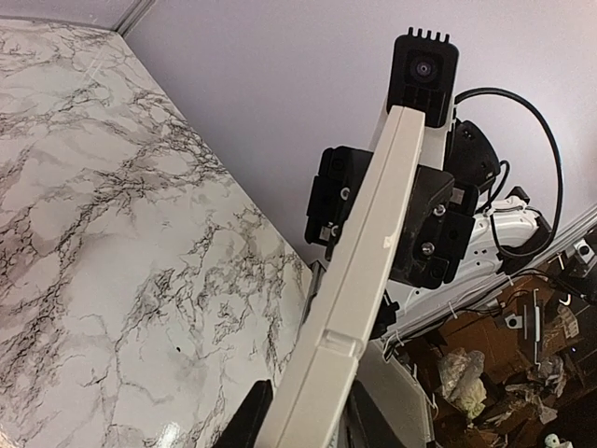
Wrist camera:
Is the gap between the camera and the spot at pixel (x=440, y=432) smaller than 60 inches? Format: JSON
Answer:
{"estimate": false}
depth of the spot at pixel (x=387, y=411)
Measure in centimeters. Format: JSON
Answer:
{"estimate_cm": 57.2}
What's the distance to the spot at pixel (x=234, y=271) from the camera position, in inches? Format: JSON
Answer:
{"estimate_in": 17.9}
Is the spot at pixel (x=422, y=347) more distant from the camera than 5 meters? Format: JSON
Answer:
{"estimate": false}
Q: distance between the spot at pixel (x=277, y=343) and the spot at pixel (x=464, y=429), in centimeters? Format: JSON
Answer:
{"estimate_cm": 306.5}
